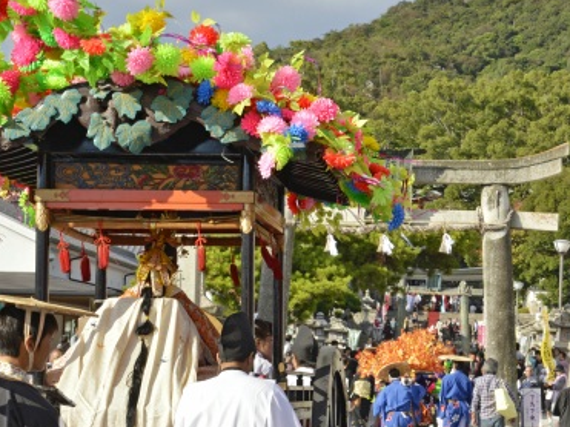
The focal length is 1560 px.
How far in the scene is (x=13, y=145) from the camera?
10.2 meters

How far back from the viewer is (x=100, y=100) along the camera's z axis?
10.0m

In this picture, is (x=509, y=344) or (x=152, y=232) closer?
(x=152, y=232)

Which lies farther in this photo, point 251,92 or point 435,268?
point 435,268

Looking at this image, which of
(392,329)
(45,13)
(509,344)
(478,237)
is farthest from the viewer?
(392,329)

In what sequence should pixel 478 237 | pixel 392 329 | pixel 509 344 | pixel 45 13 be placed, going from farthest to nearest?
pixel 392 329 > pixel 478 237 > pixel 509 344 > pixel 45 13

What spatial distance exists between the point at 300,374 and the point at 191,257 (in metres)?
22.4

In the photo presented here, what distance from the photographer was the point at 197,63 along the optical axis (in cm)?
996

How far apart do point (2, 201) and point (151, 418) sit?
29.9 metres

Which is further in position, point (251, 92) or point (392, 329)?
point (392, 329)

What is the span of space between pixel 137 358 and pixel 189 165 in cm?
161

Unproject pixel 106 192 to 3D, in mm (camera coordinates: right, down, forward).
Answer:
(-1176, -137, 10325)

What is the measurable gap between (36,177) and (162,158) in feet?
4.57

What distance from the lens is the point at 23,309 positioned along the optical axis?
24.4 ft

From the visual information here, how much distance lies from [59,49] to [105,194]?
39.6 inches

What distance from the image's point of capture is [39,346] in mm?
7608

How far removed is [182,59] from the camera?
10.0 metres

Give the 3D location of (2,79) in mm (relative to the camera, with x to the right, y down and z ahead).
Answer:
(-1796, -854, 9969)

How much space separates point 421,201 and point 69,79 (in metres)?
27.2

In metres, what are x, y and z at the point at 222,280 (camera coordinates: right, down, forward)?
(-1.91, 2.03, 47.25)

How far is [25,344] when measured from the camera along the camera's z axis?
735 centimetres

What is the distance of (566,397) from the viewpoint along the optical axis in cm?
2431

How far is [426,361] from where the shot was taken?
3211 cm
